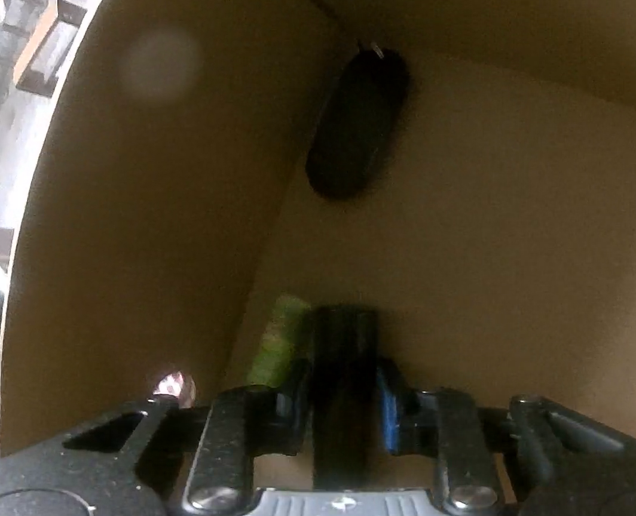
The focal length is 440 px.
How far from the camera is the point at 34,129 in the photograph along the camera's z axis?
51.88 inches

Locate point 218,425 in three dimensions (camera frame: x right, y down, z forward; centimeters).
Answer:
(-1.9, 3.2, 7.9)

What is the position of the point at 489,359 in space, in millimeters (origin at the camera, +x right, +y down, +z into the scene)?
(70, 42, 171)

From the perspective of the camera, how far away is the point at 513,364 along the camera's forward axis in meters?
0.166

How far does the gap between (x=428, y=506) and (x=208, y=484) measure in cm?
3.2

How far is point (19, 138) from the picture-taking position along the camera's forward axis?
1386 millimetres

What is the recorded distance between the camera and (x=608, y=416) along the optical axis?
0.479 feet

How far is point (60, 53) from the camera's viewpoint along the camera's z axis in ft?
3.728

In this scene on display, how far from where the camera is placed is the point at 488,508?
53 mm

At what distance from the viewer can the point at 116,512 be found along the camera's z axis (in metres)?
0.051

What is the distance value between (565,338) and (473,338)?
39 millimetres

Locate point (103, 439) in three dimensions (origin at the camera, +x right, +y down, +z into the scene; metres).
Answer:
(-0.042, 0.034, 0.073)

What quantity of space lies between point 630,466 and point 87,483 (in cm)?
8.8

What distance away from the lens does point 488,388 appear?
0.557ft

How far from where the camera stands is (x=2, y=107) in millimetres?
1533
